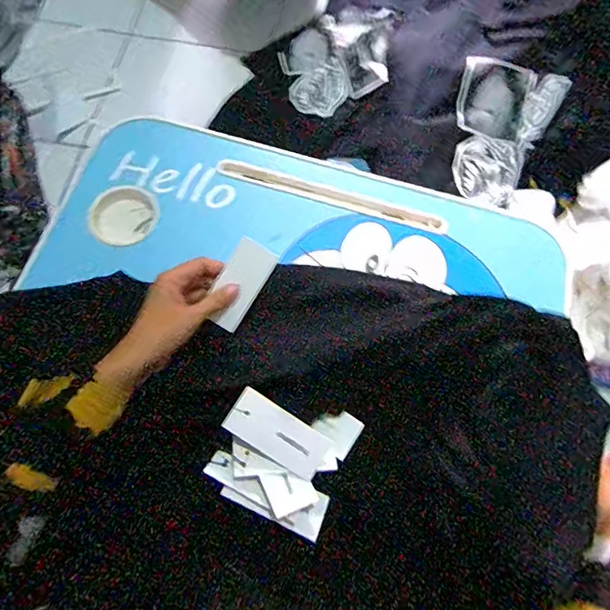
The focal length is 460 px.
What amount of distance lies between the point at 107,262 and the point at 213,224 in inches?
4.88

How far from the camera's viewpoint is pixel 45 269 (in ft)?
1.604

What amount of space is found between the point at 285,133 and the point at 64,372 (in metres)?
0.619

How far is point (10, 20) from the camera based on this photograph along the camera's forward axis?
88.8cm

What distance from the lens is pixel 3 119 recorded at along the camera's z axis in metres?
0.741

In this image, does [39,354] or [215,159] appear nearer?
[39,354]

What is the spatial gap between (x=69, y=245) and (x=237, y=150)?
230 mm

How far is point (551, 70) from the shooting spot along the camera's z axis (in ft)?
2.594

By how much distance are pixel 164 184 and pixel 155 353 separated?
0.771 feet

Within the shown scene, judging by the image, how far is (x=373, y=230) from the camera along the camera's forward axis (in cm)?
54.5

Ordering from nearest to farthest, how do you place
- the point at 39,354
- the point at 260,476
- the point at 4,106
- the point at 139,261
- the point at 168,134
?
the point at 260,476 → the point at 39,354 → the point at 139,261 → the point at 168,134 → the point at 4,106

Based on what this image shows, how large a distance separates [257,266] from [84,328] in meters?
0.193

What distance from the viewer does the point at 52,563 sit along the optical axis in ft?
1.258

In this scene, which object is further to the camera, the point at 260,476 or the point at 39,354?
the point at 39,354

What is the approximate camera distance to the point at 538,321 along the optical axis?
50.9 cm

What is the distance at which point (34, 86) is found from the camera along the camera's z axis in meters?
0.880

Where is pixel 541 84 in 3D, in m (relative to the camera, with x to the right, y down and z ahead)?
(0.406, -0.380, 0.791)

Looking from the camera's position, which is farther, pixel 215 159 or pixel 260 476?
pixel 215 159

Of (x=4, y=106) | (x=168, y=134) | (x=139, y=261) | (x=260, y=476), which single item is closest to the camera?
(x=260, y=476)

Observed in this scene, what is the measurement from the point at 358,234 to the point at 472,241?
0.444 feet

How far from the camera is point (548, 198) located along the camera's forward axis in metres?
0.813

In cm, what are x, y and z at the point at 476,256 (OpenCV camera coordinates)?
(19.9, -5.6, 53.6)

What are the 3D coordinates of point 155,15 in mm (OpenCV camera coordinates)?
(-339, -656, 1044)
